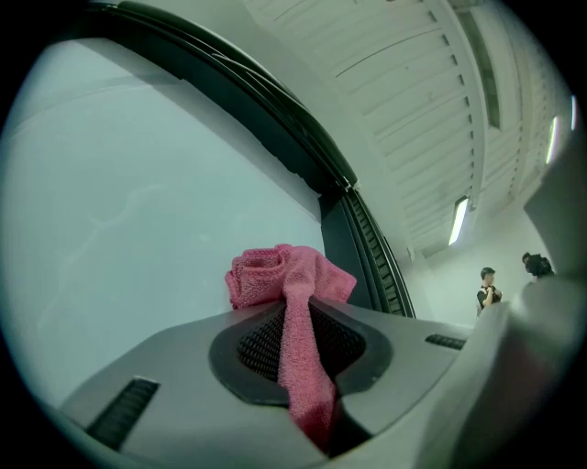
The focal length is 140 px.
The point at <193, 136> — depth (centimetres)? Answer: around 12.2 cm
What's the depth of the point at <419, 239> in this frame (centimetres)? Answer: around 210.0 cm
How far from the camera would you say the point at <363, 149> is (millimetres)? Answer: around 1134 mm
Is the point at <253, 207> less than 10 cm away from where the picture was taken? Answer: no
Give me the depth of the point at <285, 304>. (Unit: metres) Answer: around 0.102 m
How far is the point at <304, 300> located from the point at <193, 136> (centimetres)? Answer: around 21.0 cm
